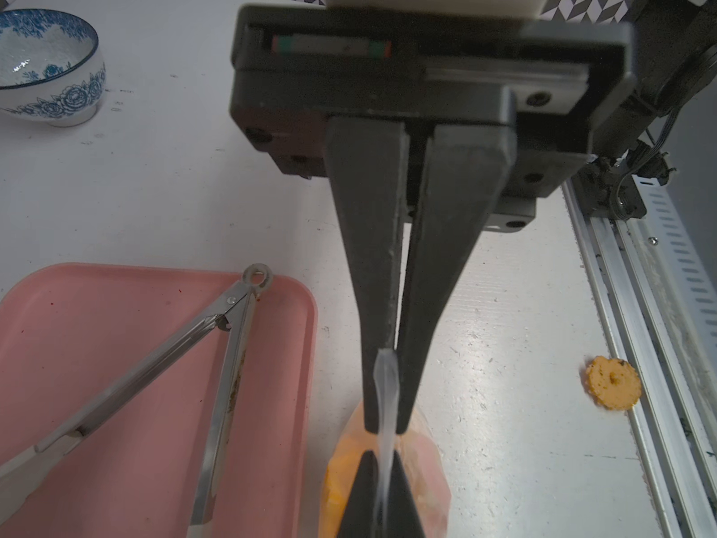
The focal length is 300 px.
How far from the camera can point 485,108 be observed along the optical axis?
7.1 centimetres

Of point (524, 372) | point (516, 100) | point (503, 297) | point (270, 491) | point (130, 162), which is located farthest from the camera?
point (130, 162)

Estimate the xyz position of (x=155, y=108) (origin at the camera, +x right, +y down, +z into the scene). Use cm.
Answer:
(-22.2, -16.3, 34.7)

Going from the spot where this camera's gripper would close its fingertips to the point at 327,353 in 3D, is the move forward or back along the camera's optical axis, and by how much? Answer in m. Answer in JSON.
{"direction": "forward", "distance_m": 0.137}

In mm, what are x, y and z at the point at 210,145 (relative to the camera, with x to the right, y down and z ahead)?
(-154, -120, 327)

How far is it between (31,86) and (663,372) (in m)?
0.586

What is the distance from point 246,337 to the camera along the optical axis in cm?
22.7

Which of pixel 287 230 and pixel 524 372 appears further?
pixel 287 230

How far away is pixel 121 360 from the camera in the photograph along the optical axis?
214 mm

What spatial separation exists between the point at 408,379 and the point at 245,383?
164mm

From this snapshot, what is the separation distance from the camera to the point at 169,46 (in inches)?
15.81

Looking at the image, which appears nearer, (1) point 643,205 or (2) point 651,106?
(2) point 651,106

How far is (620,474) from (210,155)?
17.21 inches

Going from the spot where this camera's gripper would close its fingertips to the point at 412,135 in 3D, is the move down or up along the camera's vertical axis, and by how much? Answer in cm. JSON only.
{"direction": "up", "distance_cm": 8.7}

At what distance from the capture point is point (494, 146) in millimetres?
71

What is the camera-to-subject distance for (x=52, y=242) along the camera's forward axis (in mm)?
258

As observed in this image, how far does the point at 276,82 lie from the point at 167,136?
0.319 m

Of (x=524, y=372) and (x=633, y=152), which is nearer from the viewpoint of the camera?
(x=524, y=372)

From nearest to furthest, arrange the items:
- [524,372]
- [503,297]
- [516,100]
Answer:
[516,100] < [524,372] < [503,297]

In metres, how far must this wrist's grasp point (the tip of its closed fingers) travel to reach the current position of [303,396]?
0.126

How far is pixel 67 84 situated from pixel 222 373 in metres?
0.292

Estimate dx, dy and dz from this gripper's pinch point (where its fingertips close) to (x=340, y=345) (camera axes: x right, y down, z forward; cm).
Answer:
(-1.5, 0.1, 14.0)

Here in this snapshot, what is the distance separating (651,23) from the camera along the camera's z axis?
257 mm

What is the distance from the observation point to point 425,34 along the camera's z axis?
75 mm

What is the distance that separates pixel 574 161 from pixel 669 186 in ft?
1.330

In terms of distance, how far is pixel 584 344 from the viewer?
0.253 meters

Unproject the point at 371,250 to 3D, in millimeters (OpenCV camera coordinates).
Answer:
(4, -4, 81)
